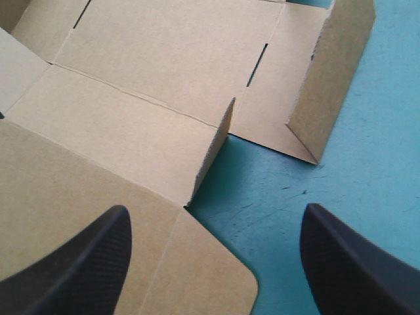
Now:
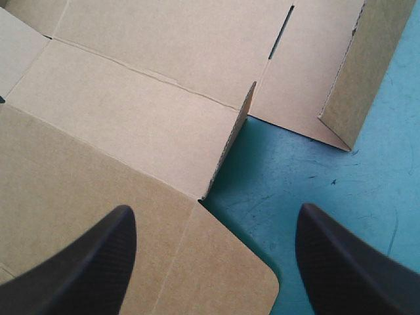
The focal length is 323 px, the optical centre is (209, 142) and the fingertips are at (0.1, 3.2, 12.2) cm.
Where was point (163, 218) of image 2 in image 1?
[151, 224]
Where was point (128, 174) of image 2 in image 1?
[119, 184]
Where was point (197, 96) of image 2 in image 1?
[184, 117]
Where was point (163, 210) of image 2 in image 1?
[150, 217]
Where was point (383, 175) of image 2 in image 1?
[346, 186]
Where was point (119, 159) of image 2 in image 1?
[111, 170]
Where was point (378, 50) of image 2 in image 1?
[335, 77]
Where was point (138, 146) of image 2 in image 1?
[129, 158]
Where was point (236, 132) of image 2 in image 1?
[217, 145]
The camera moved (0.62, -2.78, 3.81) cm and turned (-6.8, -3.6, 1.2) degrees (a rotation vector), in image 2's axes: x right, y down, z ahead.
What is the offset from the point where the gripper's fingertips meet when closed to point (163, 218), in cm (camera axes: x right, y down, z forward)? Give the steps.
In image 1: (151, 224)
Lens distortion: small
With the camera's turn undone = (151, 224) rotated by (6.8, 3.6, -1.2) degrees = (174, 185)
Parallax in y = 185 - 218 = -33 px
Pixels from centre = 185 - 142 = 43 px
Depth = (focal length * move down - pixels from centre * move ahead) / parallax = (323 * (-2.78) - 43 * 3.81) / (-33) = (-897.94 - 163.83) / (-33) = -1061.77 / (-33) = 32.2 cm
Right of the camera = (x - centre x) * depth / focal length = (163 - 209) * 32.2 / 323 = -4.6 cm
Down from the camera = (y - centre y) * depth / focal length = (218 - 142) * 32.2 / 323 = 7.6 cm
From the fingertips = (right, down, depth) - fingertips = (-4.6, 7.6, 32.2) - (0.1, 3.2, 12.2) = (-4.7, 4.4, 20.0) cm
Between the fingers? no
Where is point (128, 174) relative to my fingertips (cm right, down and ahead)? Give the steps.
In image 1: (119, 184)
Lens distortion: small
With the camera's turn undone = (119, 184) rotated by (6.8, 3.6, -1.2) degrees = (142, 147)
Parallax in y = 147 - 174 = -27 px
Pixels from centre = 147 - 142 = 5 px
Depth = (focal length * move down - pixels from centre * move ahead) / parallax = (323 * (-2.78) - 5 * 3.81) / (-27) = (-897.94 - 19.05) / (-27) = -916.99 / (-27) = 34.0 cm
Right of the camera = (x - centre x) * depth / focal length = (128 - 209) * 34.0 / 323 = -8.5 cm
Down from the camera = (y - centre y) * depth / focal length = (174 - 142) * 34.0 / 323 = 3.4 cm
From the fingertips = (right, down, depth) - fingertips = (-8.5, 3.4, 34.0) - (0.1, 3.2, 12.2) = (-8.6, 0.2, 21.8) cm
Between the fingers? no
